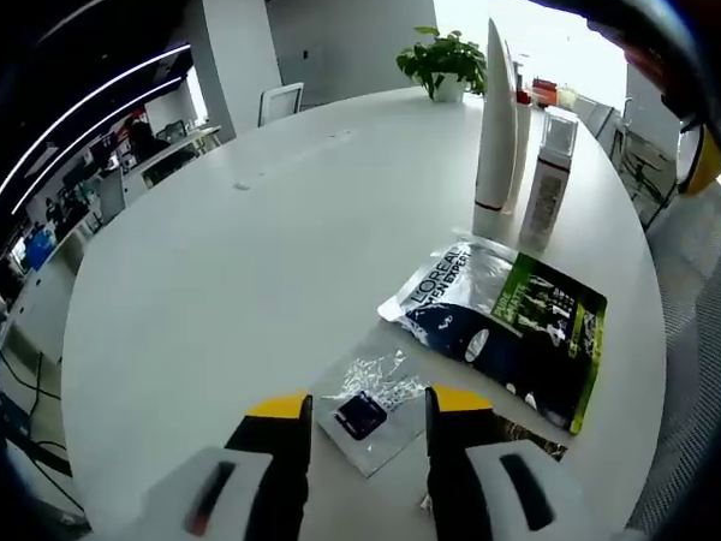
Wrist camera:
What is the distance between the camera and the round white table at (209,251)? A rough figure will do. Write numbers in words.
Ten inches.

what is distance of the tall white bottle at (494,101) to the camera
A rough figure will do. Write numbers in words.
Five inches.

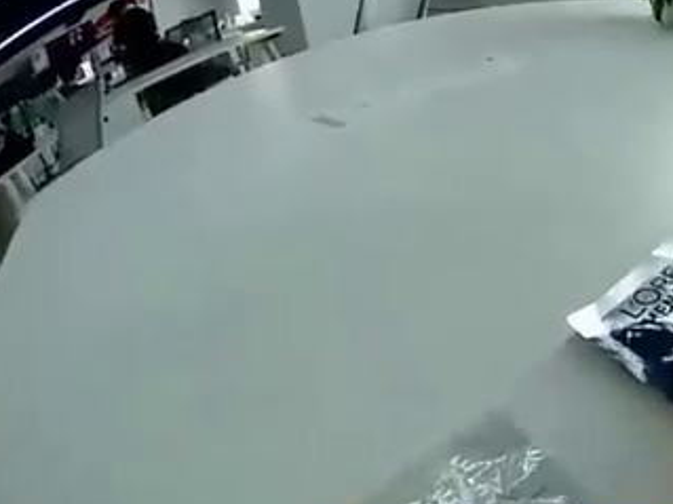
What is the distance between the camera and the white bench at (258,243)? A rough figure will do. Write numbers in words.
Eleven inches.

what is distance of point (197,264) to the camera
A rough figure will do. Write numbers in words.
Eleven inches.

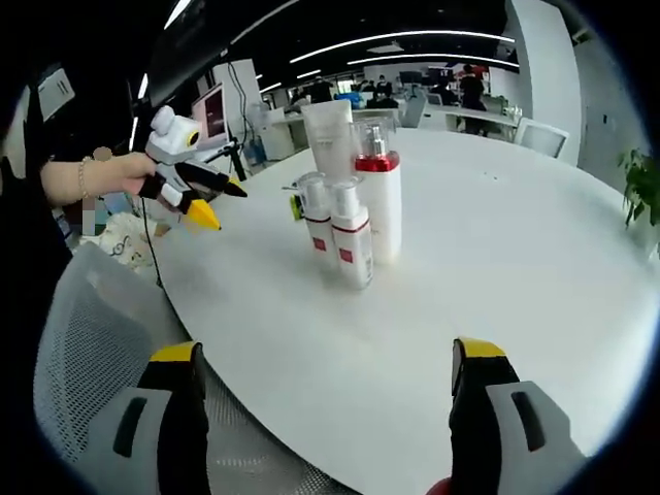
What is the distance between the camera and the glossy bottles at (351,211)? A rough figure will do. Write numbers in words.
Seven inches.

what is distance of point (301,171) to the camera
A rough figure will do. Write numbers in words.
Twenty-four inches.

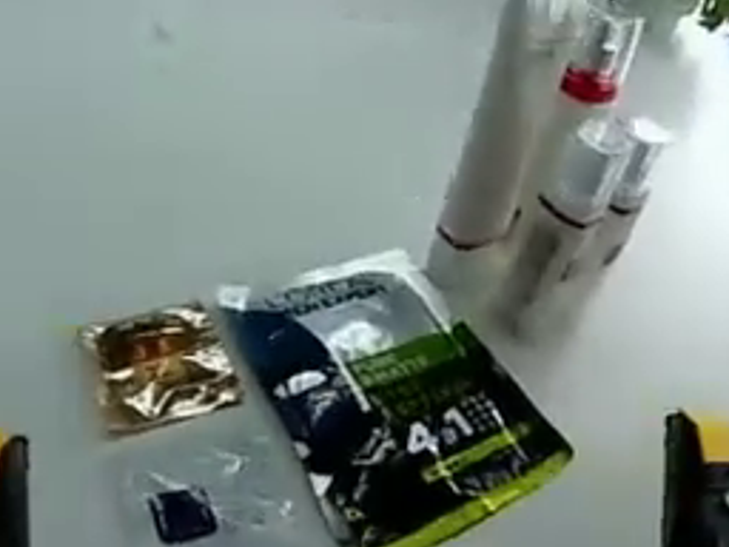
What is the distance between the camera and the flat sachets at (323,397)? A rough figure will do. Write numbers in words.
Eleven inches.

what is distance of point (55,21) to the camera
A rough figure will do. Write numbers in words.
Twenty inches.

